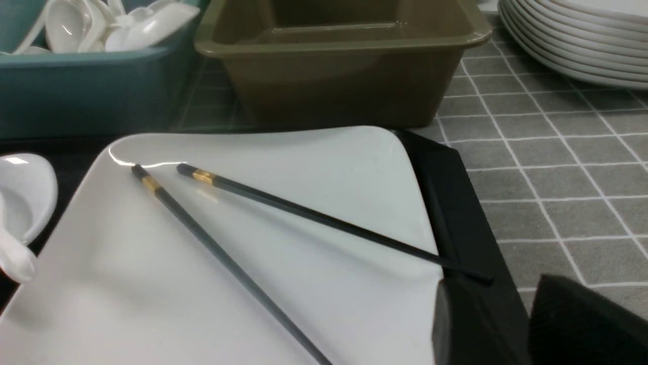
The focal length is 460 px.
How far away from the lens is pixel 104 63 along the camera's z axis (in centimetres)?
33.0

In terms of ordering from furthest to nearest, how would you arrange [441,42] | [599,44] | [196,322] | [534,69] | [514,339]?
[534,69]
[599,44]
[441,42]
[196,322]
[514,339]

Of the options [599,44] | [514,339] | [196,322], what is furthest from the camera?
[599,44]

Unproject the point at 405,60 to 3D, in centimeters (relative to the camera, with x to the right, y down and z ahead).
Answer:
(5.3, -9.6, 34.0)

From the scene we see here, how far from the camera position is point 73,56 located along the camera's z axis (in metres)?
0.330

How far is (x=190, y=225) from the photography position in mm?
306

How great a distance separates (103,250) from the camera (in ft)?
0.966

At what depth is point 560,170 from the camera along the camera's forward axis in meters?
0.348

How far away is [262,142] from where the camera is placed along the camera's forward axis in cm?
36.5

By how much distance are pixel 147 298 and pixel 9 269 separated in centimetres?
7.4

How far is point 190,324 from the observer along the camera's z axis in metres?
0.250

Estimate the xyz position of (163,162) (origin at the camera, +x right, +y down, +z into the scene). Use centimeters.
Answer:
(-12.9, -2.1, 35.1)

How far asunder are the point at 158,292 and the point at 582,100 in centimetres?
38.7

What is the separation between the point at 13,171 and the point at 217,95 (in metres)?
0.188

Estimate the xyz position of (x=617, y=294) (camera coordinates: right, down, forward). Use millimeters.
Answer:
(162, 59, 262)

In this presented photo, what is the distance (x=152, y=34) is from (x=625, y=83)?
392mm

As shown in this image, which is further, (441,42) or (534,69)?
(534,69)

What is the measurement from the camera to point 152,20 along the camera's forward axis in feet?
1.096

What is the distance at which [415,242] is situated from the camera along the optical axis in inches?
11.13

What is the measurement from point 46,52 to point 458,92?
0.415 m

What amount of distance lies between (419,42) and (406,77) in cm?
3.4

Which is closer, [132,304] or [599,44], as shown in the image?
[132,304]

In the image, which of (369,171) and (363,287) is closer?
(363,287)
